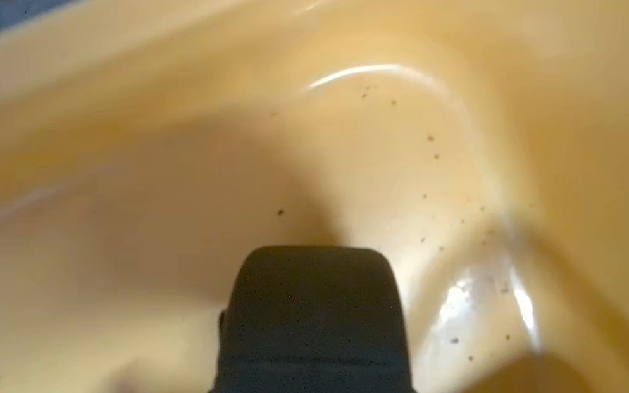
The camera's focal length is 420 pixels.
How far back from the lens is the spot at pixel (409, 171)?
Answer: Somewhere near 11.4 centimeters.
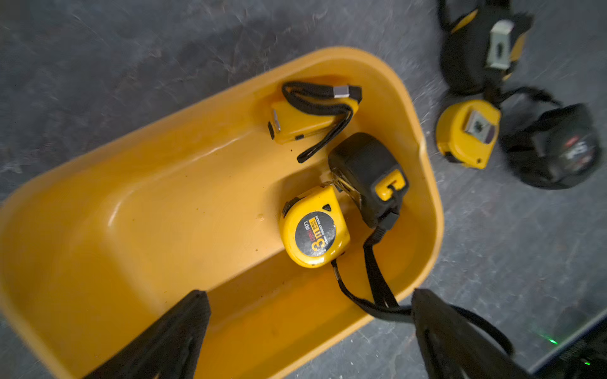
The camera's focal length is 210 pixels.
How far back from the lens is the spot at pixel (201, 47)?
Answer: Somewhere near 16.4 centimeters.
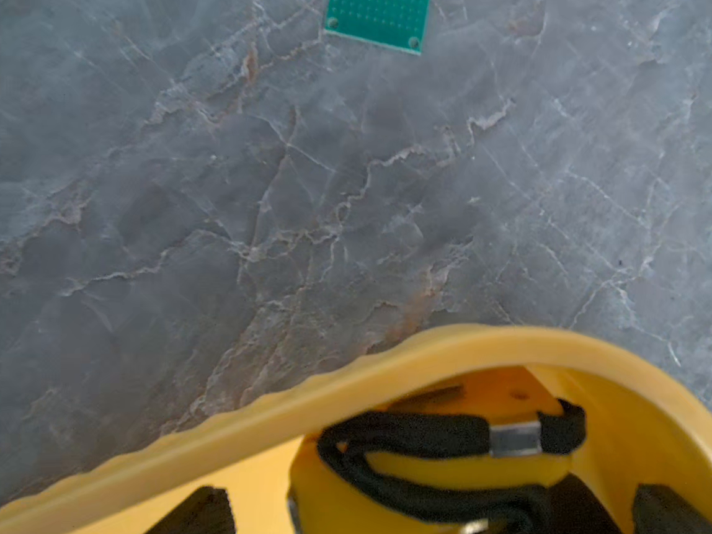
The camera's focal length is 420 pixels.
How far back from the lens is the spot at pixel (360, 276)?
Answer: Somewhere near 13.3 centimeters.
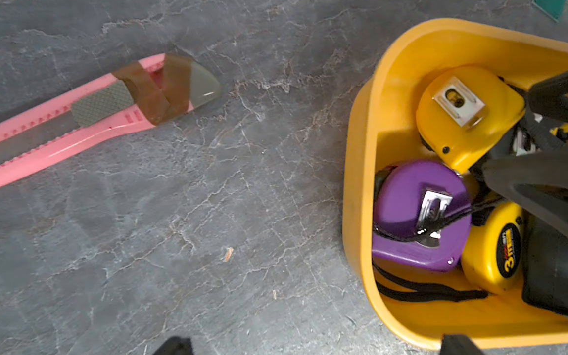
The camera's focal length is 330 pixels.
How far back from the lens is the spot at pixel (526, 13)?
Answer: Somewhere near 25.6 centimeters.
